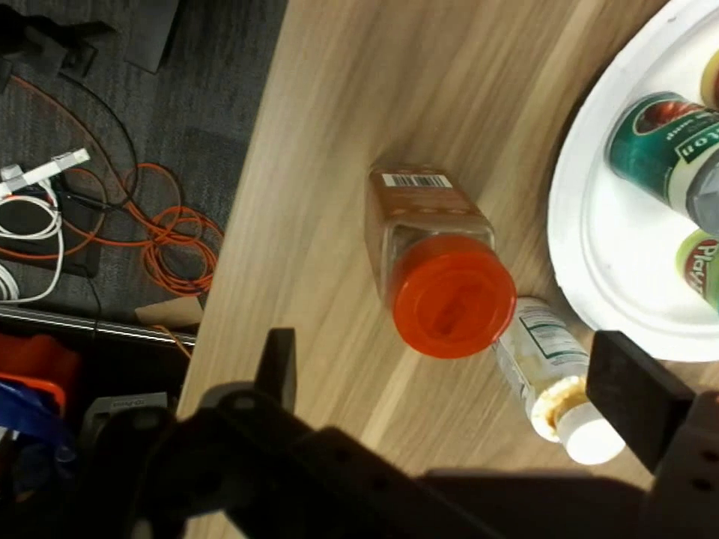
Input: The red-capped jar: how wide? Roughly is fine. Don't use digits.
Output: forty-nine millimetres
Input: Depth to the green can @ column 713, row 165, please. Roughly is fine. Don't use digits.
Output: two hundred fifteen millimetres
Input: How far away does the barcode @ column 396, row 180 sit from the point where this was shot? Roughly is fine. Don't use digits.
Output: two hundred forty-eight millimetres
